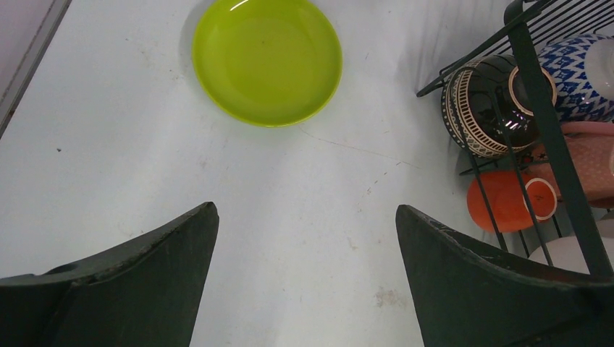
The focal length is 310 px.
Q1. Tell me the x, y, z offset in inches from the gripper's fingertips to the orange cup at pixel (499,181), along camera axes x right, y up, z backward.
A1. 7.4, 0.4, -5.9

